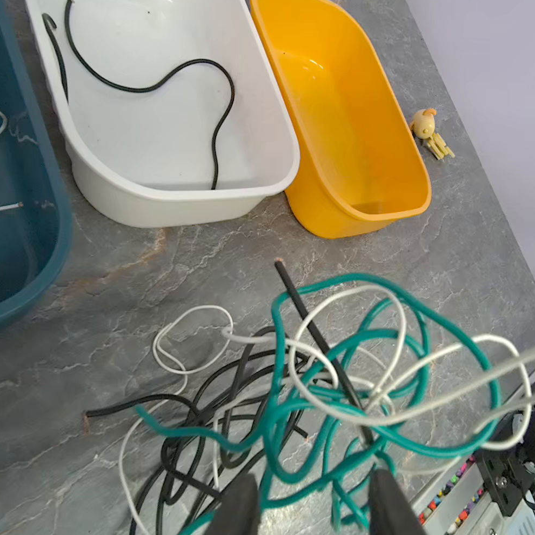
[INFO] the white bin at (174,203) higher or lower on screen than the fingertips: Higher.
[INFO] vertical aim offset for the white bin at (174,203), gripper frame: Up 3.0 centimetres.
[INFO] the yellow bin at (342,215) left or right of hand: Right.
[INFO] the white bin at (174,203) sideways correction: Left 7.9 centimetres.
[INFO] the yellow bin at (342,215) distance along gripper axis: 24.7 centimetres.
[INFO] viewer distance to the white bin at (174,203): 22.5 centimetres.
